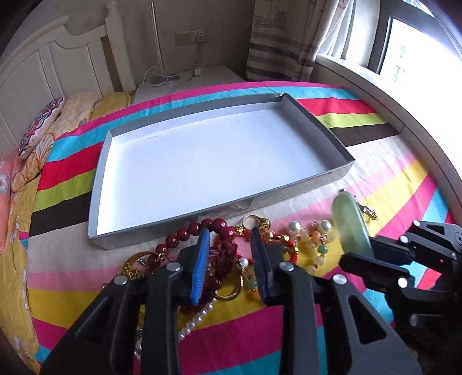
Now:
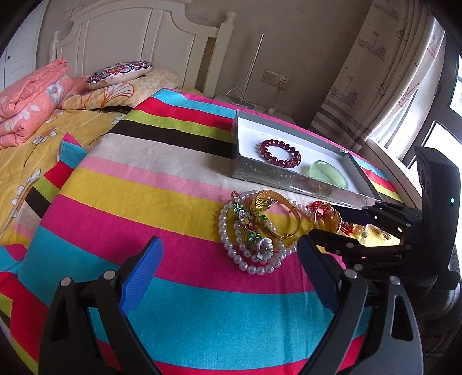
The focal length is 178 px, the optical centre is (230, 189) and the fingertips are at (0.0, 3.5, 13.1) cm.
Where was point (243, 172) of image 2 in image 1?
[110, 244]
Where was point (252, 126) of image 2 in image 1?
[135, 136]
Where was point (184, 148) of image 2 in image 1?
[70, 227]
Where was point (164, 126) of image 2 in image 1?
[55, 201]
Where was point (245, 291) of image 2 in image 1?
out of view
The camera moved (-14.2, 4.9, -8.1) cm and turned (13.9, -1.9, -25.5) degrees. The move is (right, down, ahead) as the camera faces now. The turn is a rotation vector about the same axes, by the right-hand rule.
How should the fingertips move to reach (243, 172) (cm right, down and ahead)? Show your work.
Match in image 1: (110, 244)
Lens distortion: too large to triangulate
Estimated depth ~ 20.8 cm
Right of the camera = (x - centre x) * depth / focal length = (243 - 230) * 20.8 / 178 = 1.5 cm
Down from the camera = (y - centre y) * depth / focal length = (172 - 189) * 20.8 / 178 = -2.0 cm
From the fingertips = (right, down, depth) - fingertips = (1.5, -2.0, 20.8) - (0.0, 3.5, 13.1) = (1.5, -5.5, 7.7) cm
Between the fingers? no
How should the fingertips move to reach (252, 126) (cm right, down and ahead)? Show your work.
Match in image 1: (135, 136)
Lens distortion: too large to triangulate
Estimated depth ~ 33.1 cm
Right of the camera ~ 4.3 cm
Down from the camera ~ -12.4 cm
From the fingertips = (right, down, depth) - fingertips = (4.3, -12.4, 33.1) - (0.0, 3.5, 13.1) = (4.3, -15.9, 20.0) cm
Between the fingers? no
